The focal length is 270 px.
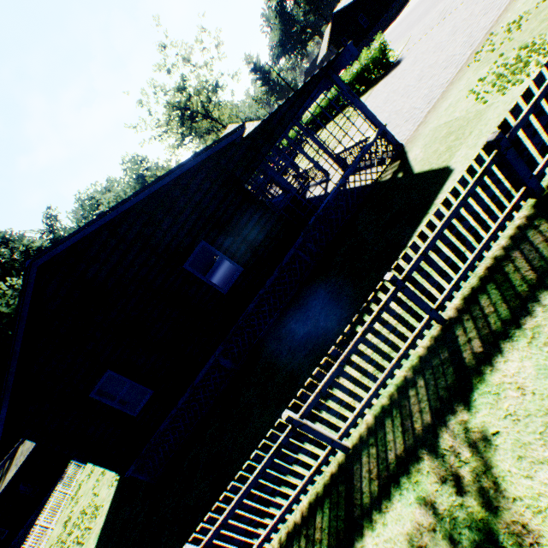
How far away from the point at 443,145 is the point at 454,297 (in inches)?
202

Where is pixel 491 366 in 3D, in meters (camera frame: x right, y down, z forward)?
(2.71, 1.15, 3.42)

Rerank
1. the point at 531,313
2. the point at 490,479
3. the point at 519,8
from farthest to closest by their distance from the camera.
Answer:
the point at 519,8 → the point at 531,313 → the point at 490,479

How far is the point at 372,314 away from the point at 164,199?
22.1ft

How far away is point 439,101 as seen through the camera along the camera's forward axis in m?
9.20

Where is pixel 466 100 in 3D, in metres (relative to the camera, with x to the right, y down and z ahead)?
(5.47, -4.93, 7.79)

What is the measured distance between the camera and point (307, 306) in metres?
8.23

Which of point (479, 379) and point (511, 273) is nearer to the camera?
point (479, 379)

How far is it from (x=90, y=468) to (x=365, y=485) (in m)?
26.8

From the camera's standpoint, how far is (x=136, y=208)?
7.90 metres

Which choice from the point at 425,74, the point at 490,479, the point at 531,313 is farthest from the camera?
the point at 425,74

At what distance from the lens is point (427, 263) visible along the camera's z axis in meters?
4.08

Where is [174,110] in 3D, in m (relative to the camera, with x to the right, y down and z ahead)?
(-14.71, -24.05, 40.41)

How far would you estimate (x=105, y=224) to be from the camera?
25.6 feet

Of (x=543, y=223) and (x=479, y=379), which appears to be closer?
(x=479, y=379)

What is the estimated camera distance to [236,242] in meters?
8.73

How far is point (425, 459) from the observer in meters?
3.39

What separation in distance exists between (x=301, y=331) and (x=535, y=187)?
5.55m

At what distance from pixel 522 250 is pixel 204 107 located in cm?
4577

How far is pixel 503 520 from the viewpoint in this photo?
2.59 m

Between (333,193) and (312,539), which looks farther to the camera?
(333,193)

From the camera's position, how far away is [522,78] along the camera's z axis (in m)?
6.30

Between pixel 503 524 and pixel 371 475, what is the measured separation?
1.54m
